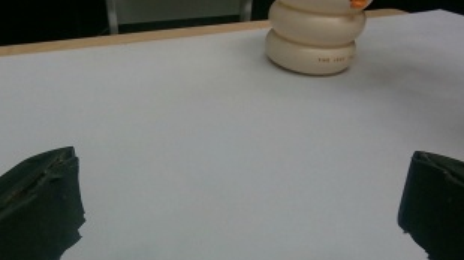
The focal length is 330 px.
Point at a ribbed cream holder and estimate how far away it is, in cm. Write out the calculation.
Position in the image: (316, 11)
Edges: (269, 15), (364, 26)
Apparent span = √((364 − 269)² + (26 − 15)²) = 96 px
Real span ≈ 9.8 cm
Distance = focal length × real span ÷ apparent span = 330 × 9.8 ÷ 96 = 33.7 cm
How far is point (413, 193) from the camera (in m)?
0.084
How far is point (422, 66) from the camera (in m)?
0.390
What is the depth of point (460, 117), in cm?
29.8
